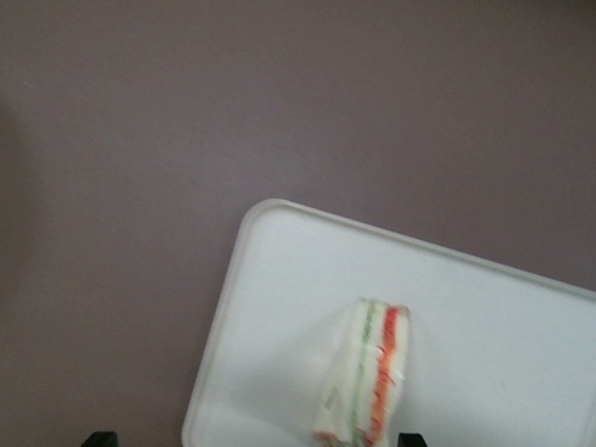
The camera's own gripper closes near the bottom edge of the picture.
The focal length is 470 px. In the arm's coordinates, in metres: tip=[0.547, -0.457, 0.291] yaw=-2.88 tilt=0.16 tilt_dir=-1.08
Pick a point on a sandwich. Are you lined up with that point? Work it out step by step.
Sandwich: at (365, 379)
Spot straight below the gripper: (294, 340)
Gap right in the image ≈ 0.060 m
Gap up in the image ≈ -0.024 m
Image right, in the arm's axes = (cos(yaw), sin(yaw)) = (cos(-2.88), sin(-2.88)) = (-0.966, -0.259)
Image up, in the arm's axes = (-sin(yaw), cos(yaw)) = (0.259, -0.966)
Move = gap right × image right + gap up × image up = 0.060 × (-0.966, -0.259) + (-0.024) × (0.259, -0.966) = (-0.064, 0.008) m
Goal = tip + move = (0.547, -0.457) + (-0.064, 0.008) = (0.483, -0.449) m
Length of the move = √((-0.064)² + 0.008²) = 0.064 m
Lined up (within 0.02 m)? 0.064 ≥ 0.02, so no
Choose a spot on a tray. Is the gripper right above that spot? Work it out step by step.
Tray: at (513, 341)
Spot straight below the gripper: (294, 340)
Gap right in the image ≈ 0.206 m
Gap up in the image ≈ -0.002 m
Image right, in the arm's axes = (cos(yaw), sin(yaw)) = (cos(-2.88), sin(-2.88)) = (-0.966, -0.259)
Image up, in the arm's axes = (-sin(yaw), cos(yaw)) = (0.259, -0.966)
Move = gap right × image right + gap up × image up = 0.206 × (-0.966, -0.259) + (-0.002) × (0.259, -0.966) = (-0.200, -0.051) m
Goal = tip + move = (0.547, -0.457) + (-0.200, -0.051) = (0.347, -0.508) m
Length of the move = √((-0.200)² + (-0.051)²) = 0.206 m
Lined up (within 0.02 m)? 0.206 ≥ 0.02, so no
